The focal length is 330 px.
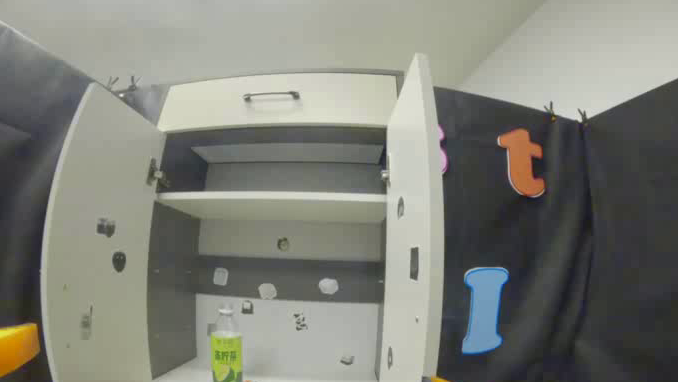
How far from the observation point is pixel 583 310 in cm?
82.8

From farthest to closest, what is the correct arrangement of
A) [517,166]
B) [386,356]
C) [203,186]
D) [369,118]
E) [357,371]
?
[517,166]
[203,186]
[357,371]
[369,118]
[386,356]

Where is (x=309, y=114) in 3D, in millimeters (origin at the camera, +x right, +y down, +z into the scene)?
(-57, -173, 616)

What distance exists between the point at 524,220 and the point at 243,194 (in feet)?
2.81

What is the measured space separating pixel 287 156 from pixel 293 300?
419 millimetres

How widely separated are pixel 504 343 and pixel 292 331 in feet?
2.23

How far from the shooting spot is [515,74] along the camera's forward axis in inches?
62.52

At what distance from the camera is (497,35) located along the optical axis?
1747mm

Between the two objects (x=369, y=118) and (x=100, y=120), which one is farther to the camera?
(x=369, y=118)

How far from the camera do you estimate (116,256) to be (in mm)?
416

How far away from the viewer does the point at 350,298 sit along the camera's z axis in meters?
0.78

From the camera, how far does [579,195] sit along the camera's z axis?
935mm

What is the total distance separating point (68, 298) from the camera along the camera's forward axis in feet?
0.94

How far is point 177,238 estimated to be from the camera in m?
0.67

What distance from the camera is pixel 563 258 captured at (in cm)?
87.4

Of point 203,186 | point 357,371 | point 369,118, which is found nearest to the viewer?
point 369,118

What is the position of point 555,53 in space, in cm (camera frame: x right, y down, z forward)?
(108.4, -88.0, 123.9)

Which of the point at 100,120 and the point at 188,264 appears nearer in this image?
the point at 100,120

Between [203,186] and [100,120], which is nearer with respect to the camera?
[100,120]

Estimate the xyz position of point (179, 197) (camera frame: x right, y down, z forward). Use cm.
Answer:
(-31.5, 0.3, 58.3)

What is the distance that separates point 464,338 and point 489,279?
0.22m

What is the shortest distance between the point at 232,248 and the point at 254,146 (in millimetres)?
309

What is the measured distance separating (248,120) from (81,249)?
40.4 centimetres
